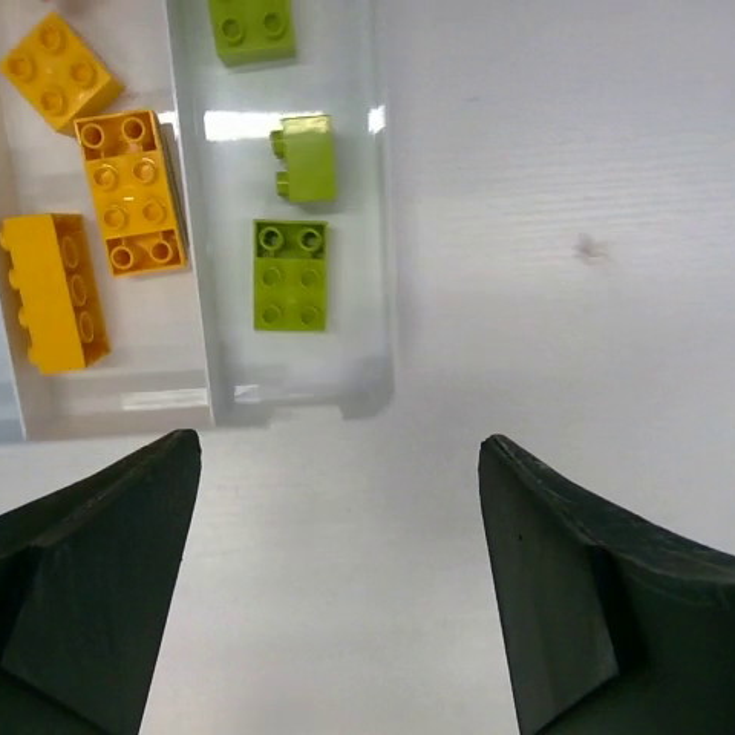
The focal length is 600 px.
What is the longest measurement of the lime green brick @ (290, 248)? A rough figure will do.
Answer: 4 cm
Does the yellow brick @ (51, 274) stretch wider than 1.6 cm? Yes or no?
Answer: Yes
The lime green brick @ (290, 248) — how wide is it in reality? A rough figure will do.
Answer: 3 cm
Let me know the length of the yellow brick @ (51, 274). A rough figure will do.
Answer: 6 cm
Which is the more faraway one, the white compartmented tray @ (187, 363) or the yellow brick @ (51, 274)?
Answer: The white compartmented tray
